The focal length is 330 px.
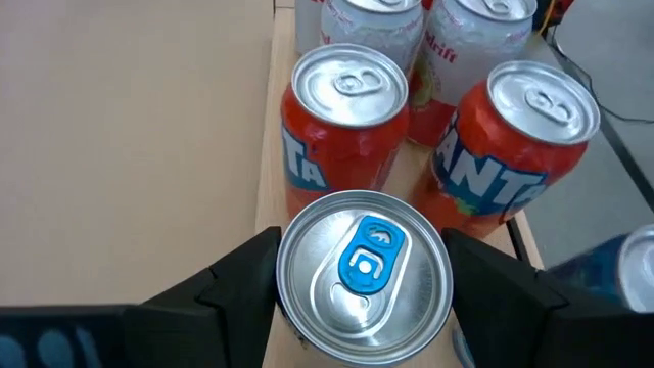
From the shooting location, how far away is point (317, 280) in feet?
0.30

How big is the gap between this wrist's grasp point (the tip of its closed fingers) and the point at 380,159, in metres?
0.06

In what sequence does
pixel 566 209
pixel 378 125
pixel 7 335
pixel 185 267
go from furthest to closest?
pixel 566 209
pixel 185 267
pixel 378 125
pixel 7 335

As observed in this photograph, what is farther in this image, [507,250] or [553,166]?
[507,250]

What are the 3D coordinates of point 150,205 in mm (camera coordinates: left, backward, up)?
(145, -264, -17)

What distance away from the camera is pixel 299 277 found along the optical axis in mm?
91

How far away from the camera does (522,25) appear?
0.641ft

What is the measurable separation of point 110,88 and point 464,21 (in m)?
0.35

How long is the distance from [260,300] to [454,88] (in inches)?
7.97

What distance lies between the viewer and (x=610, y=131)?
1549mm

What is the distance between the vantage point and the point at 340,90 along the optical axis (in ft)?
0.49

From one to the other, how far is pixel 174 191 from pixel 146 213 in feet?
0.09

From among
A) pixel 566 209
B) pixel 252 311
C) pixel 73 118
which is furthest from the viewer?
pixel 566 209

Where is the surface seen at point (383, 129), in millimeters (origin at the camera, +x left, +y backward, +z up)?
(-23, -145, 25)

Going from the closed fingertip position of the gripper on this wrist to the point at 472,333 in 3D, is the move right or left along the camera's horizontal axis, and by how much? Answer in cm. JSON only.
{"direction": "right", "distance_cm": 2.6}

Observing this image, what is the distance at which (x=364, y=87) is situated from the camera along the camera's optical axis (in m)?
0.15

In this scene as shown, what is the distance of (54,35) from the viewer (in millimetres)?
387

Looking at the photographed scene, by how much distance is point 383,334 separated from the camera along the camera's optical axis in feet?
0.28

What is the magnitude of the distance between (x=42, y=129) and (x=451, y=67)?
35.6 cm

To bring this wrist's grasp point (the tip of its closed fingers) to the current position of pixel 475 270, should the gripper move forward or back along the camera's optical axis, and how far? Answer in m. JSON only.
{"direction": "back", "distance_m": 0.027}

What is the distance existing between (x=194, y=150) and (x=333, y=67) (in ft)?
0.64

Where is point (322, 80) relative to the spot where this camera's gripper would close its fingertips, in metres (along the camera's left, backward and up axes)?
(0.015, -0.044, 0.067)

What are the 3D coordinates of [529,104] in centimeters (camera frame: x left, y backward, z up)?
(-9.4, -15.6, 3.8)

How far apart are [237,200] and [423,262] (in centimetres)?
20.9

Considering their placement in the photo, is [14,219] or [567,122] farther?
[14,219]

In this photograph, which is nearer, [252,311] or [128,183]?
[252,311]

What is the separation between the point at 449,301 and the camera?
8.6 centimetres
